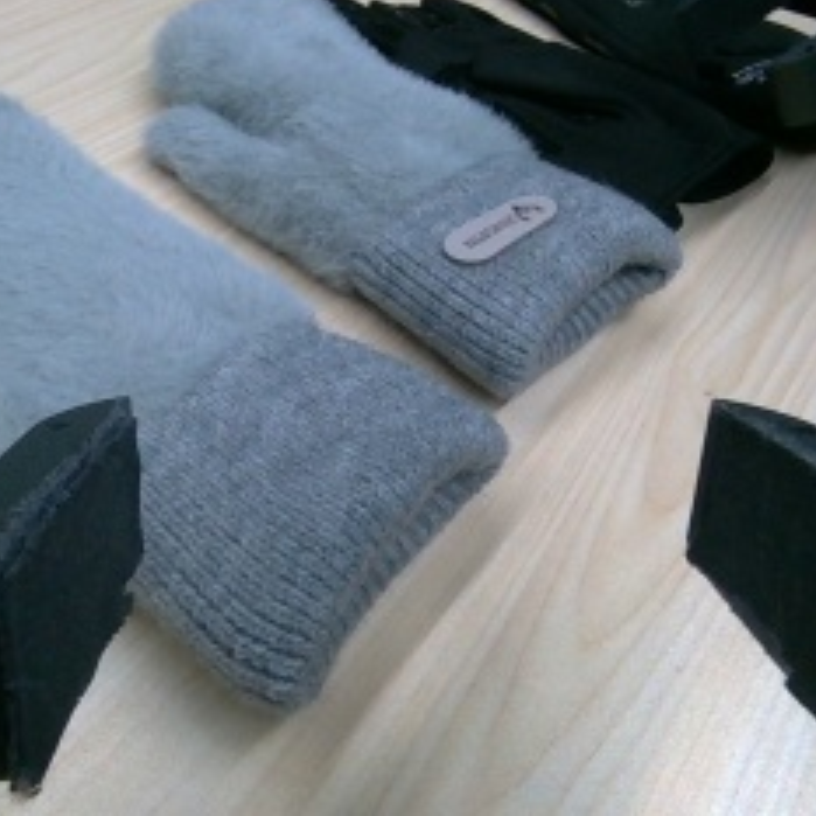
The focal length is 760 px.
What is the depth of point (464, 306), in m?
0.198
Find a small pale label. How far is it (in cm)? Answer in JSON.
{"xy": [478, 243], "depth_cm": 20.7}
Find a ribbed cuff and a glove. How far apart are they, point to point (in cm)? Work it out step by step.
Ribbed cuff: pixel (316, 457), depth ≈ 15.9 cm
Glove: pixel (33, 299), depth ≈ 19.3 cm
Offset in the image plane ≈ 8.2 cm
Depth offset = 19.3 − 15.9 = 3.4 cm
Straight-line distance = √(offset in the image plane² + depth offset²) = √(8.2² + 3.4²) = 8.9 cm
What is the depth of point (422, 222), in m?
0.218
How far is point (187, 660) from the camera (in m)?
0.159
